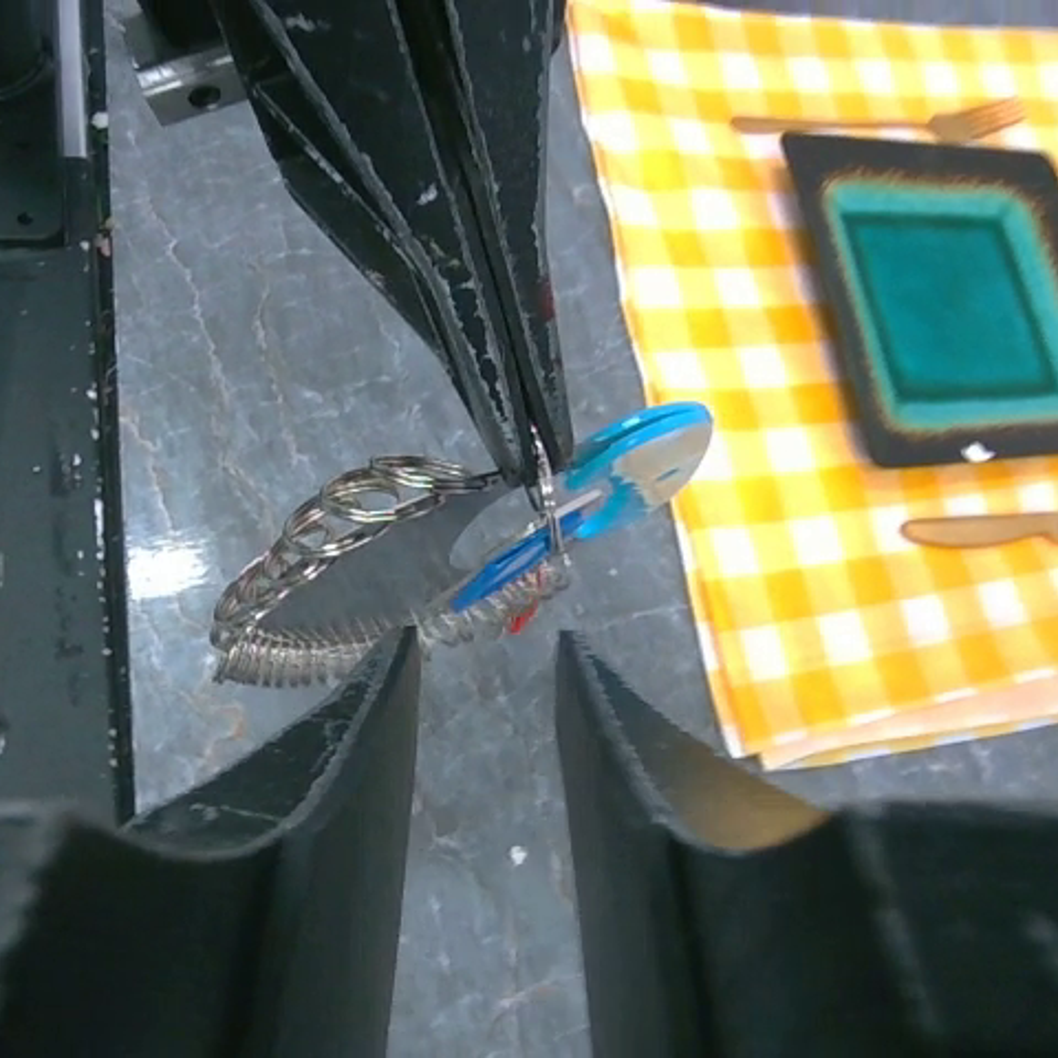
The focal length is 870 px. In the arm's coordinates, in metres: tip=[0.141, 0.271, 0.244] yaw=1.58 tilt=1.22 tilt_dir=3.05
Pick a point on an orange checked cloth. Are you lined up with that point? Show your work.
Orange checked cloth: pixel (858, 640)
Where the gripper would land if lowered vertically: (352, 758)
Error right in the picture ~ 0.249 m
Error up in the picture ~ 0.059 m
Picture right, in the arm's axes = (cos(yaw), sin(yaw)) = (cos(1.58), sin(1.58)) = (-0.009, 1.000)
Picture up, in the arm's axes = (-sin(yaw), cos(yaw)) = (-1.000, -0.009)
Move = error right * picture right + error up * picture up = 0.249 * (-0.009, 1.000) + 0.059 * (-1.000, -0.009) = (-0.061, 0.248) m
Target = tip + move = (0.141, 0.271) + (-0.061, 0.248) = (0.080, 0.519) m
Length of the move = sqrt((-0.061)**2 + 0.248**2) = 0.255 m
Lined up (within 0.02 m)? 0.255 >= 0.02, so no
